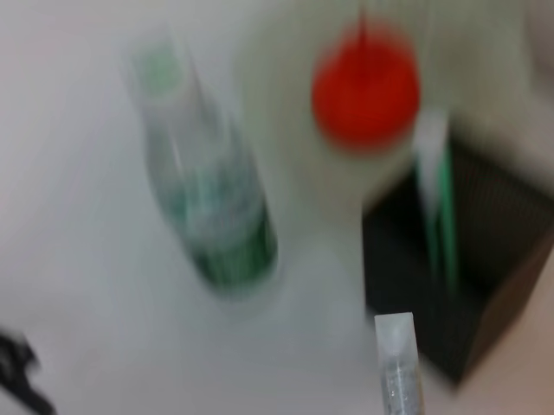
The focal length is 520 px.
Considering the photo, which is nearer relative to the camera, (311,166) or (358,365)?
(358,365)

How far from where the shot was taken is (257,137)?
43.7 cm

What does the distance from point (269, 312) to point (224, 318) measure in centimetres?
3.1

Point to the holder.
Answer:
(459, 269)

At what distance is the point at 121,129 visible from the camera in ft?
1.556

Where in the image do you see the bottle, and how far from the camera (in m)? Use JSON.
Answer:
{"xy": [212, 207], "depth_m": 0.277}

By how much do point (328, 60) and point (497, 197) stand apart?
173mm

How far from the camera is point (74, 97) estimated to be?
0.508 m

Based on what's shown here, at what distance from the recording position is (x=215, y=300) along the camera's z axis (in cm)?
36.5

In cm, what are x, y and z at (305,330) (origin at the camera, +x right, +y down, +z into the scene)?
(1.5, 8.0, 34.3)

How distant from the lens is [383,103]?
0.383m

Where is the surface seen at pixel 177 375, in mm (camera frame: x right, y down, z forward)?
(-68, 108, 340)

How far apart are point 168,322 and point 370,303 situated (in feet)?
0.454

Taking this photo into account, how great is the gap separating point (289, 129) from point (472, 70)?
0.149 m

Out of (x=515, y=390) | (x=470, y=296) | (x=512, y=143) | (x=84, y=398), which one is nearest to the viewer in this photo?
(x=470, y=296)

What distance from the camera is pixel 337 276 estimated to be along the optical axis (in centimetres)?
36.1

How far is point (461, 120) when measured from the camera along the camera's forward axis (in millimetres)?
407

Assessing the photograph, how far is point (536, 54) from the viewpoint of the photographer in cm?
41.7

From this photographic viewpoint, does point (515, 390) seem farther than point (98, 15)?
No
